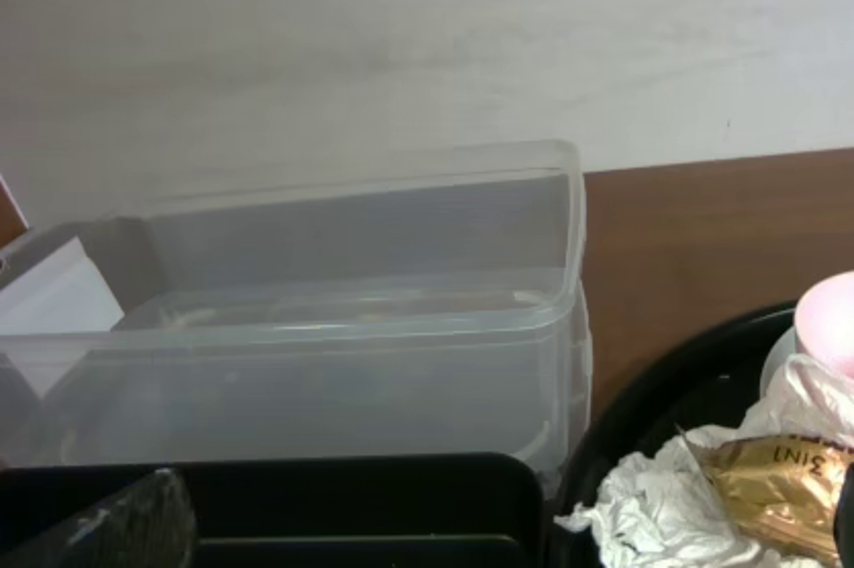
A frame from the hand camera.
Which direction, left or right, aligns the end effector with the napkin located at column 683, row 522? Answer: Pretty sure it's right.
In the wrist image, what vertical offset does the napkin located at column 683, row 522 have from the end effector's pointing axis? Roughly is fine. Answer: Nudge it 14 cm down.
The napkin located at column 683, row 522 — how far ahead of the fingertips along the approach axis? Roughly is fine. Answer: 12 cm forward.
